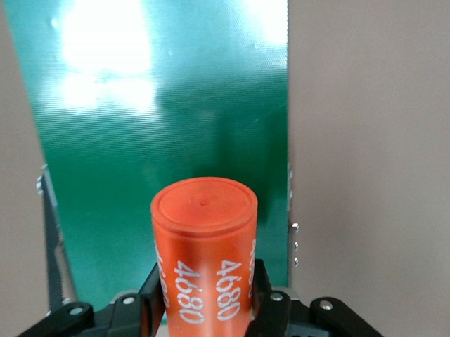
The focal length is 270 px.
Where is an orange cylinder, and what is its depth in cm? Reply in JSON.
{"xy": [204, 217], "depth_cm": 10.8}
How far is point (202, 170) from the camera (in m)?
0.17
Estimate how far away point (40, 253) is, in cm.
24.3
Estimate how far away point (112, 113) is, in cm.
15.8
